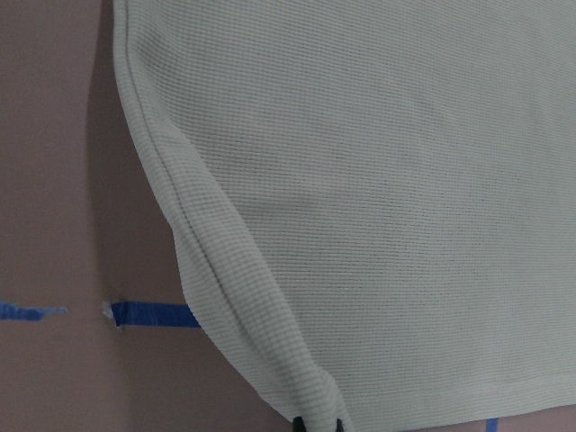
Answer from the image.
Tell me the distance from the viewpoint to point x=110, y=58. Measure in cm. 17.6
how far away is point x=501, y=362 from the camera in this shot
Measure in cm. 26.6
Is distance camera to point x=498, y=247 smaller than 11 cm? no
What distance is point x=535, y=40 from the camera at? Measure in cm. 27.8
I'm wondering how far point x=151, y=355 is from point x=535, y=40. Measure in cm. 30.3
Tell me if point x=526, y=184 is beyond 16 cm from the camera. yes
